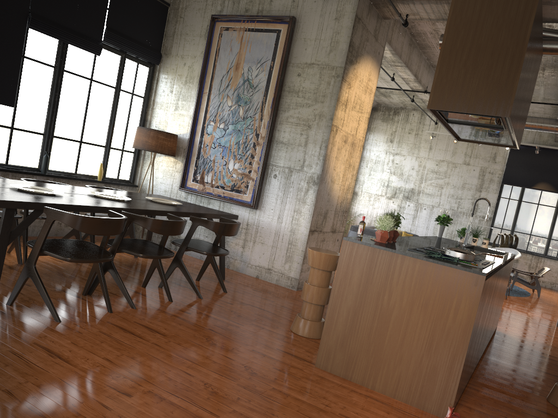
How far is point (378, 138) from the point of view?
60.7ft

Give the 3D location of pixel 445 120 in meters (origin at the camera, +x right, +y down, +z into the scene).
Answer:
(1.55, -0.98, 4.51)

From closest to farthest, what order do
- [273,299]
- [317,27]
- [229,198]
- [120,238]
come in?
[120,238] → [273,299] → [317,27] → [229,198]

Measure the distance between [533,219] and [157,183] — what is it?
12791 mm

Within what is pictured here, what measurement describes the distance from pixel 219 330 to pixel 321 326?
117 centimetres

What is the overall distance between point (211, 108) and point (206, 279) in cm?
310

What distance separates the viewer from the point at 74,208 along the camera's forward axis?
188 inches

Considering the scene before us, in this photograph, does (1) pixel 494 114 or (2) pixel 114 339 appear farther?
(2) pixel 114 339

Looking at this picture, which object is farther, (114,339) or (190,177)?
(190,177)

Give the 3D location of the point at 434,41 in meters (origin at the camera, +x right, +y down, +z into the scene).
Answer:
(3.37, -3.98, 10.50)

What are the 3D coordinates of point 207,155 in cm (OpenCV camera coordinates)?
(-124, -120, 840)

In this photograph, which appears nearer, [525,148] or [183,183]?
[183,183]

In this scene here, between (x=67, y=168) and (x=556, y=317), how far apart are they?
10.1 m

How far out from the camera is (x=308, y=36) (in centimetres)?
758

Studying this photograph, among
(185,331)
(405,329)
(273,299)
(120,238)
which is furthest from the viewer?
(273,299)

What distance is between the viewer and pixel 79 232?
263 inches

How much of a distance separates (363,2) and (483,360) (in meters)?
5.38

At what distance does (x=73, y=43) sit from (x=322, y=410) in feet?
21.7

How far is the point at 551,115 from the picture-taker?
579 inches

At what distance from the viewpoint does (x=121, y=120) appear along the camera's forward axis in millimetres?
8687

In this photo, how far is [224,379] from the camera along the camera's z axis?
12.7 feet

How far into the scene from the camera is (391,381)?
4.20 metres

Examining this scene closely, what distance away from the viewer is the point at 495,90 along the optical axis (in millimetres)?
3897
